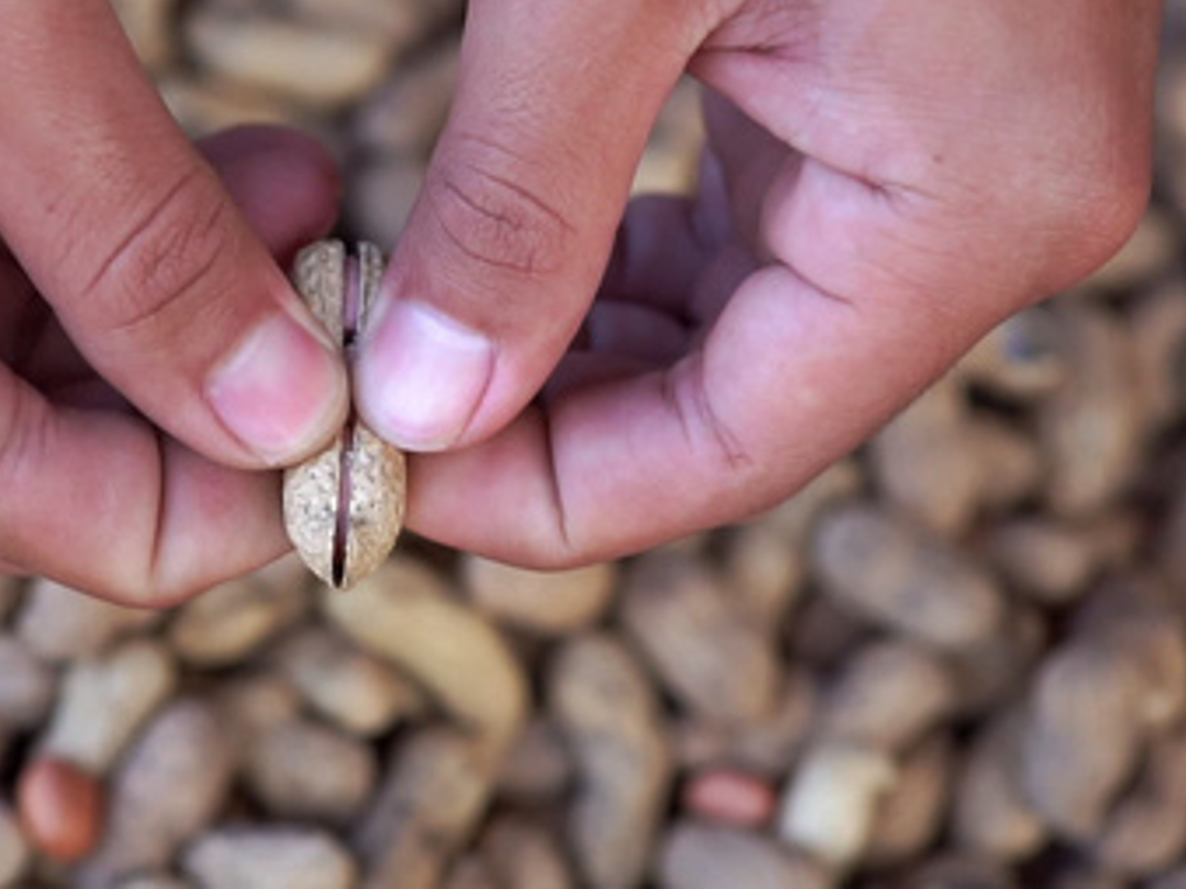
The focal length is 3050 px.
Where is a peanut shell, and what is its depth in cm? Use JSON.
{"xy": [358, 460], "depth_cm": 34.6}
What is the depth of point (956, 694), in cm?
46.8
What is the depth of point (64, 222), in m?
0.319
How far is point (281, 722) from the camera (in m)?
0.458
